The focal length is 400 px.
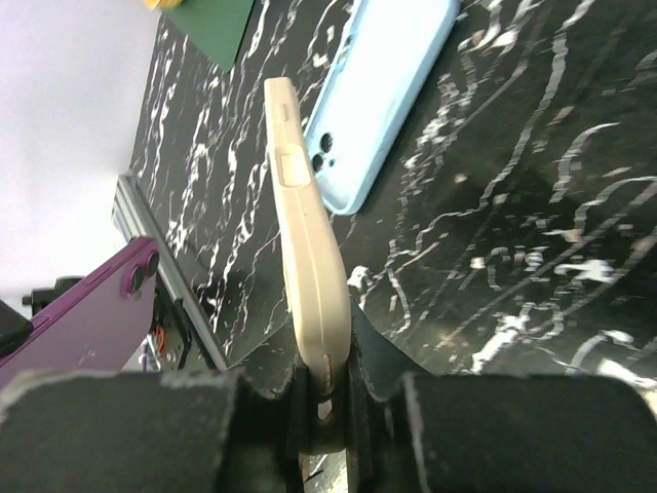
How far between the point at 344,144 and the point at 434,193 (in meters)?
0.086

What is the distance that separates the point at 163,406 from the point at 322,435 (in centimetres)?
6.5

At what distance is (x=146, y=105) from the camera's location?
626 mm

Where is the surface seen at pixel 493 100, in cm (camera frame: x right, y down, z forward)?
(8.5, -8.0, 21.2)

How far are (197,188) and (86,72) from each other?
313 millimetres

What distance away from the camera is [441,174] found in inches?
9.27

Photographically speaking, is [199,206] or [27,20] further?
[27,20]

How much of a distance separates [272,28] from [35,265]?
0.676 m

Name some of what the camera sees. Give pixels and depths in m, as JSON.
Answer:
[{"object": "beige case", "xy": [308, 236], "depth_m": 0.087}]

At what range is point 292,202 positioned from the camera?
9.6cm

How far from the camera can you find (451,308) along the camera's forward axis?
232 millimetres

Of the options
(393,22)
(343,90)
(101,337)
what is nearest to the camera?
(101,337)

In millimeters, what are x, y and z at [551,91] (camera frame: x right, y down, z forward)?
(105, -76, 191)

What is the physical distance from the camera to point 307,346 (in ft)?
0.267

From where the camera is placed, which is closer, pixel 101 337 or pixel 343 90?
pixel 101 337

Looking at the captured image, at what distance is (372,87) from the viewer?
0.270 metres

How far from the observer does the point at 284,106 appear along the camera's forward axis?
0.495 feet

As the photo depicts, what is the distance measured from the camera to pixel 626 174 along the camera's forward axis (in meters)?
0.169
